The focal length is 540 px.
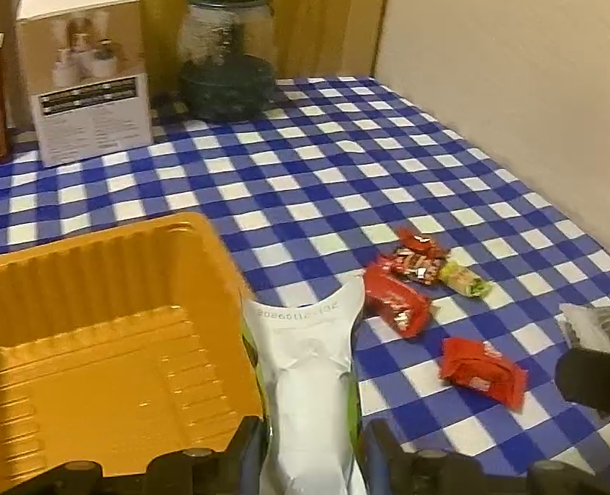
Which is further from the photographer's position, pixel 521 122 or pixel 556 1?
pixel 521 122

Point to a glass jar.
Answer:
[230,57]

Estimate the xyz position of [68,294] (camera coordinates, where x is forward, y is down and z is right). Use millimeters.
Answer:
(367, 32, -174)

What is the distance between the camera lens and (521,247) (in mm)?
516

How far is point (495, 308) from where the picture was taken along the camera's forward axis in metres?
0.439

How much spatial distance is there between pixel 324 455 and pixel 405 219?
1.377 ft

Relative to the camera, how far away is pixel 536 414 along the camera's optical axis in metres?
0.350

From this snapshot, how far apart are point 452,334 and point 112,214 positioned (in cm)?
33.6

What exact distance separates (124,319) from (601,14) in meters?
0.551

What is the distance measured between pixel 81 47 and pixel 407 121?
44.1 cm

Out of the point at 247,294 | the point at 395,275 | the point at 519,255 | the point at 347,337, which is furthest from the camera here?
the point at 519,255

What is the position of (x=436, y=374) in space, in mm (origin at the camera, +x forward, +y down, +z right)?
(376, 92, 96)

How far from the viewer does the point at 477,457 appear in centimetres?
32.0

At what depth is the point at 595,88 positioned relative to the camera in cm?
50.4

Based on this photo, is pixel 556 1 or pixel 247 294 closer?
pixel 247 294

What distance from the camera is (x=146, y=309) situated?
401 mm

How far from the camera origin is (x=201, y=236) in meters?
0.381

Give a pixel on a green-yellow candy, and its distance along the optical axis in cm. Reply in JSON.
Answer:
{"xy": [464, 280], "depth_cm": 45.0}

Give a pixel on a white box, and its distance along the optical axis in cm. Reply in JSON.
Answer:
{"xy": [86, 75], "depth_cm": 52.7}

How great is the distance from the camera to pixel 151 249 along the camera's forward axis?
1.270 ft
